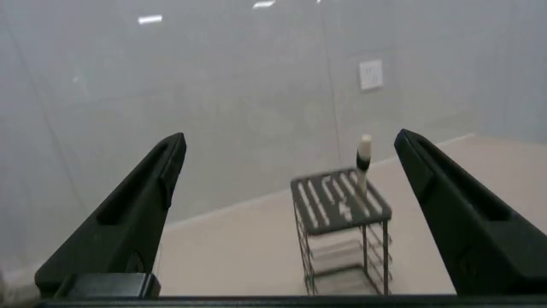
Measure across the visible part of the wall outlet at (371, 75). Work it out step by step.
True size ≈ 8.8 cm
Opposite edges: (370, 62), (372, 88)
Size in pixels = √((372 − 370)² + (88 − 62)²) = 26 px
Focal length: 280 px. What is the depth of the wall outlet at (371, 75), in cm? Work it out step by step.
Depth = focal length × true size ÷ size in pixels = 280 × 8.8 ÷ 26 = 94.8 cm
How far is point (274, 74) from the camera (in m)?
0.854
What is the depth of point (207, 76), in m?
0.790
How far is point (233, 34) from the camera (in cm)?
78.8
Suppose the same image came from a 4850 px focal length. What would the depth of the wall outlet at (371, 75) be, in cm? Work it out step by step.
Depth = focal length × true size ÷ size in pixels = 4850 × 8.8 ÷ 26 = 1641.5 cm
